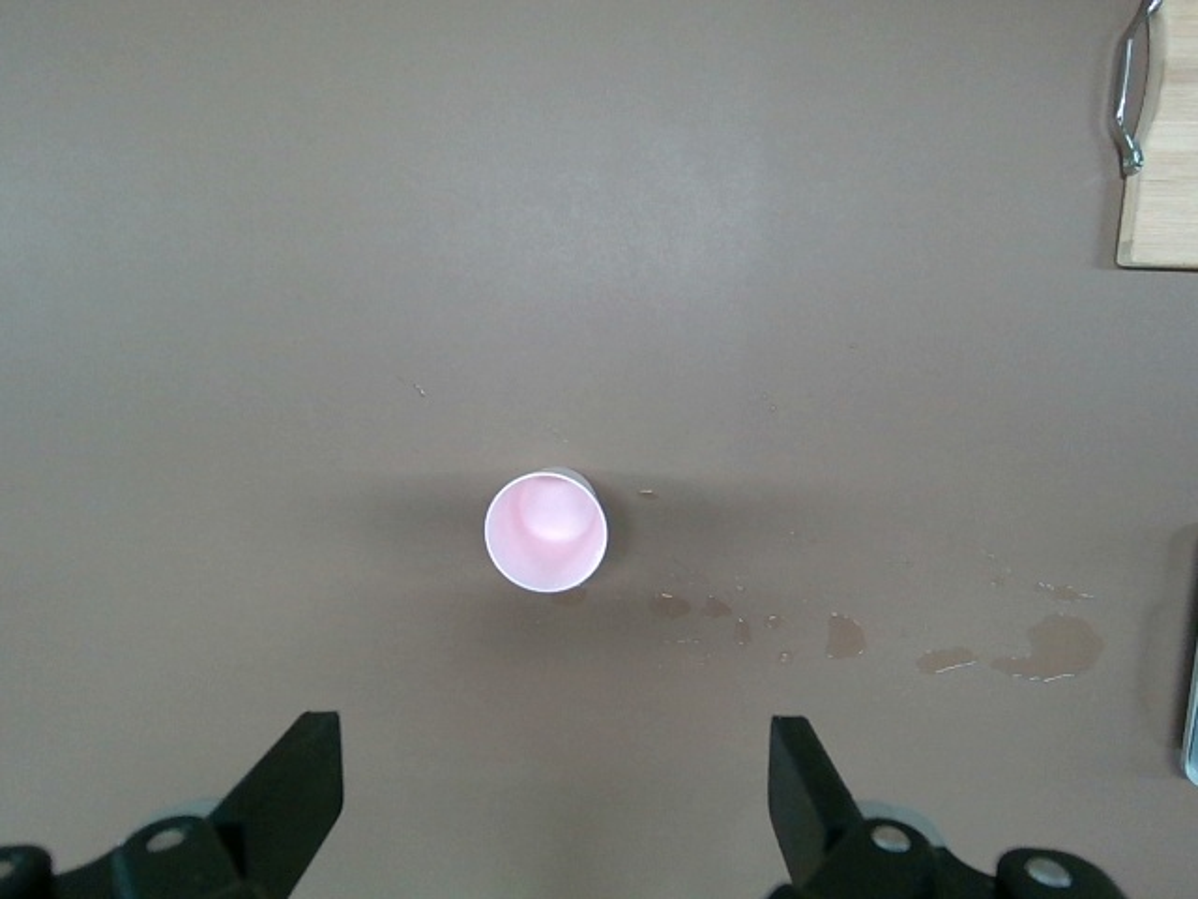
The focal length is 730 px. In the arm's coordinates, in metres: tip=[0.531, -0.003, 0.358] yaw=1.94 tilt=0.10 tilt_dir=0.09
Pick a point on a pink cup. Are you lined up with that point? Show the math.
Pink cup: at (547, 525)
Where the gripper would land: (603, 452)
Error right in the image ≈ -0.041 m
Error up in the image ≈ -0.051 m
Image right, in the arm's axes = (cos(yaw), sin(yaw)) = (cos(1.94), sin(1.94)) = (-0.361, 0.933)
Image up, in the arm's axes = (-sin(yaw), cos(yaw)) = (-0.933, -0.361)
Move = error right × image right + error up × image up = -0.041 × (-0.361, 0.933) + (-0.051) × (-0.933, -0.361) = (0.062, -0.020) m
Target = tip + move = (0.531, -0.003) + (0.062, -0.020) = (0.593, -0.023) m
Length of the move = √(0.062² + (-0.020)²) = 0.065 m
Lined up (within 0.02 m)? 0.065 ≥ 0.02, so no
